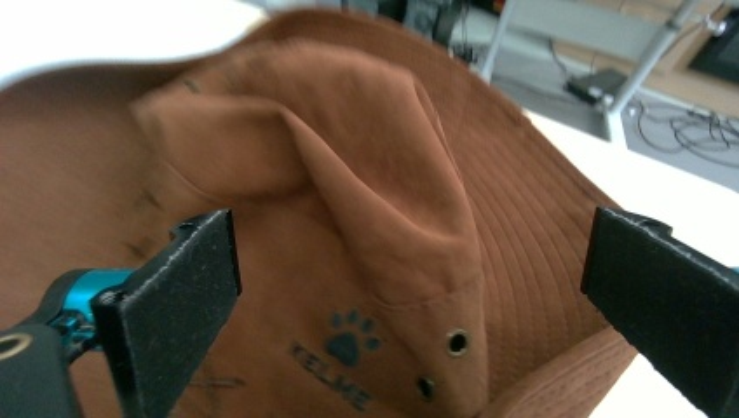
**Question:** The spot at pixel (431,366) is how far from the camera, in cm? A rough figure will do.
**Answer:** It's roughly 12 centimetres from the lens.

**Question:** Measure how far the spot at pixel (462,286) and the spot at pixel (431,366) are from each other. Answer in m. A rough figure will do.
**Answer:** My estimate is 0.03 metres.

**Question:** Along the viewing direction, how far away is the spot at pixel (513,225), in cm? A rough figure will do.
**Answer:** The depth is 24 centimetres.

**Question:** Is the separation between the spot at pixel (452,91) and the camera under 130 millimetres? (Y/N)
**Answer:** N

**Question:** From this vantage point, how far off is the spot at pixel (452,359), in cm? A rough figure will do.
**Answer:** I'd estimate 11 centimetres.

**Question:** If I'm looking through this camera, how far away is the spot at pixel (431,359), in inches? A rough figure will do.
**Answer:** The spot at pixel (431,359) sits about 5 inches away.

